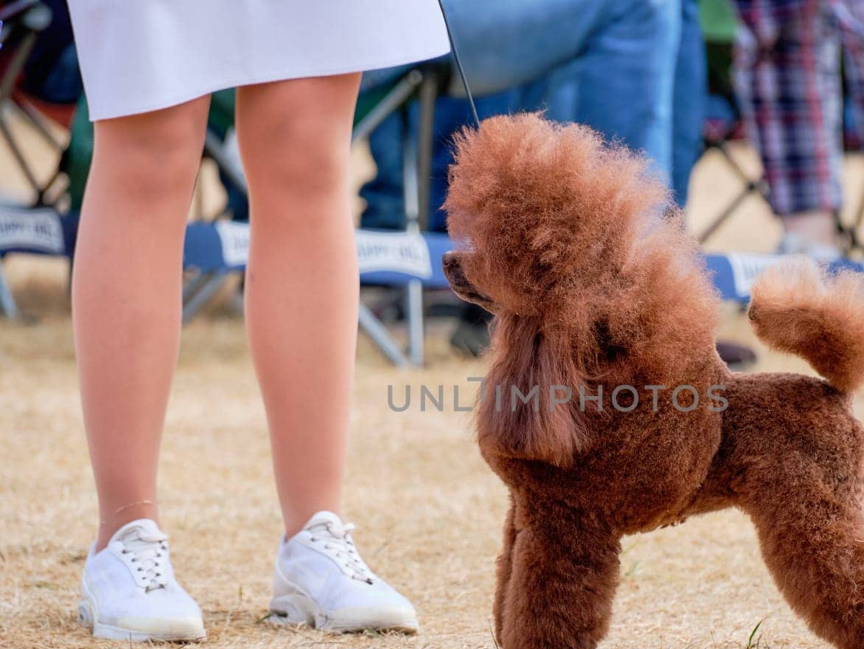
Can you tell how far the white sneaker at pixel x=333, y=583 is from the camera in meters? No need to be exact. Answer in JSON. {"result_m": 1.8}
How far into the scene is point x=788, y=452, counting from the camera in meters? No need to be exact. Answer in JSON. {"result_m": 1.6}
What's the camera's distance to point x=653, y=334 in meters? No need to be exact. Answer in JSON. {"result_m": 1.6}
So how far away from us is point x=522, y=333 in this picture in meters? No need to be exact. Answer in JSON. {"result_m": 1.6}
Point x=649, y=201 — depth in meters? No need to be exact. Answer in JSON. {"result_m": 1.6}
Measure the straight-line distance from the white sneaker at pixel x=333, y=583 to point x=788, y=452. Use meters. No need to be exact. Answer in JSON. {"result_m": 0.5}
